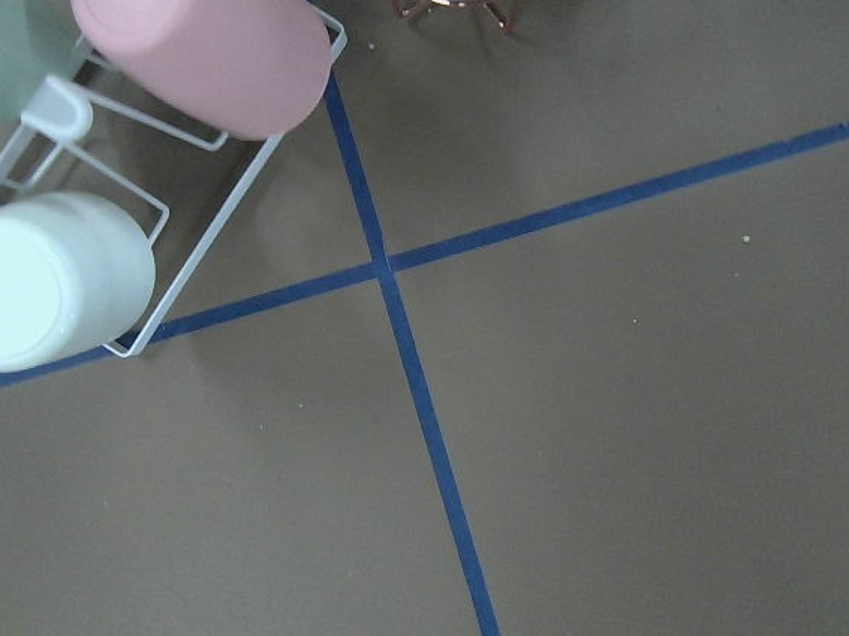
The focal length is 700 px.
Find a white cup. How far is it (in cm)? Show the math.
Pixel: (38, 280)
Edges: (6, 206), (61, 358)
Apparent span = √((61 - 6)² + (358 - 206)²) = 162 px
Real span ≈ 5.8 cm
Depth = focal length · real span / apparent span = 700 · 5.8 / 162 = 25.1 cm
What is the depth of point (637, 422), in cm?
38.1
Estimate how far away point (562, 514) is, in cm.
38.2
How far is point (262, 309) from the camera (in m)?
0.395
